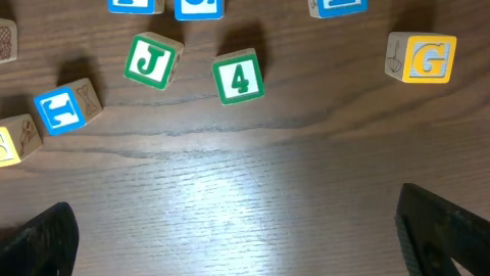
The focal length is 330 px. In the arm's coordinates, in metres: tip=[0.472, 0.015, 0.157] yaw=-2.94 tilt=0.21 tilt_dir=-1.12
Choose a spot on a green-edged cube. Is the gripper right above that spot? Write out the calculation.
Green-edged cube: at (154, 54)
Where the gripper would land: (237, 107)
Gap right in the image ≈ -0.055 m
Gap up in the image ≈ 0.036 m
Image right, in the arm's axes = (cos(yaw), sin(yaw)) = (cos(-2.94), sin(-2.94)) = (-0.980, -0.200)
Image up, in the arm's axes = (-sin(yaw), cos(yaw)) = (0.200, -0.980)
Move = gap right · image right + gap up · image up = -0.055 · (-0.980, -0.200) + 0.036 · (0.200, -0.980) = (0.061, -0.024) m
Goal = tip + move = (0.472, 0.015) + (0.061, -0.024) = (0.533, -0.009) m
Length of the move = √(0.061² + (-0.024)²) = 0.066 m
Lined up (within 0.02 m)? 0.066 ≥ 0.02, so no
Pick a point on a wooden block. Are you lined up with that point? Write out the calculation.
Wooden block: at (420, 55)
Where the gripper would land: (237, 107)
Gap right in the image ≈ 0.116 m
Gap up in the image ≈ 0.037 m
Image right, in the arm's axes = (cos(yaw), sin(yaw)) = (cos(-2.94), sin(-2.94)) = (-0.980, -0.200)
Image up, in the arm's axes = (-sin(yaw), cos(yaw)) = (0.200, -0.980)
Move = gap right · image right + gap up · image up = 0.116 · (-0.980, -0.200) + 0.037 · (0.200, -0.980) = (-0.106, -0.059) m
Goal = tip + move = (0.472, 0.015) + (-0.106, -0.059) = (0.366, -0.044) m
Length of the move = √((-0.106)² + (-0.059)²) = 0.121 m
Lined up (within 0.02 m)? 0.121 ≥ 0.02, so no
